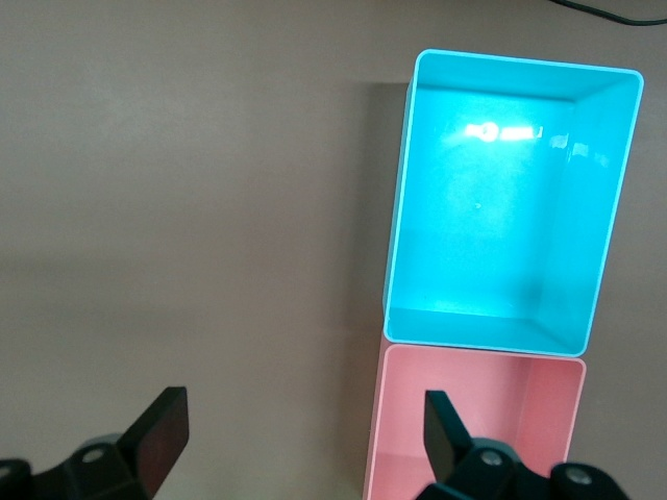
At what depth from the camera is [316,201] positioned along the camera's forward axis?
539mm

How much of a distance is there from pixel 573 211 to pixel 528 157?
0.090 meters

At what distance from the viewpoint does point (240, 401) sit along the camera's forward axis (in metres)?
0.593

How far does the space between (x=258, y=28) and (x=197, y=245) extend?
0.950 feet

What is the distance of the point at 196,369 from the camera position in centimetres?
58.3

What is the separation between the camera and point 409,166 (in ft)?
1.748

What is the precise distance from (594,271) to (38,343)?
0.742 m

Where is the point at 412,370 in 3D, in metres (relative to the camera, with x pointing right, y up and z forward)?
(0.109, -0.171, 0.580)

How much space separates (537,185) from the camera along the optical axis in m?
0.536

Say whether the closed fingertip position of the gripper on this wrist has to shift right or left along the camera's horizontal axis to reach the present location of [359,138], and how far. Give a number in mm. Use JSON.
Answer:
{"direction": "right", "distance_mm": 41}

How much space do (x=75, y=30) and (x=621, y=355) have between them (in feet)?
2.812

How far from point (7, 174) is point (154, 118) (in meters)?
0.214

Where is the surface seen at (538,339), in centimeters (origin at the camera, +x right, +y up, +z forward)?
(25.7, -11.1, 51.0)

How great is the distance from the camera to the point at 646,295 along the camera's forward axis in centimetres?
56.2

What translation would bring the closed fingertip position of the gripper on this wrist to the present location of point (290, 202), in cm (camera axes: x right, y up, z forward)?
(-5.0, 12.5, 37.6)

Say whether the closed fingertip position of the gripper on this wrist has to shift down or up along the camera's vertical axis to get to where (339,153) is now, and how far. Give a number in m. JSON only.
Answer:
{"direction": "up", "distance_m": 0.188}

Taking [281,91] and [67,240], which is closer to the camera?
[281,91]

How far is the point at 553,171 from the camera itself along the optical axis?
533 millimetres

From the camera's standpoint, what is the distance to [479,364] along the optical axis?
57.9cm

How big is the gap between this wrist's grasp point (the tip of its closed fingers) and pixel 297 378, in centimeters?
44.3

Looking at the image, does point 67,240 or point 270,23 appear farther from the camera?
point 67,240

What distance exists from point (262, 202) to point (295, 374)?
0.825 ft

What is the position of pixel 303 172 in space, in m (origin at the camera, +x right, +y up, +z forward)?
(-0.043, 0.104, 0.532)

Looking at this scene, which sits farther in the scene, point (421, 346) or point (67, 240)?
point (67, 240)

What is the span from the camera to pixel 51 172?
53.1 cm
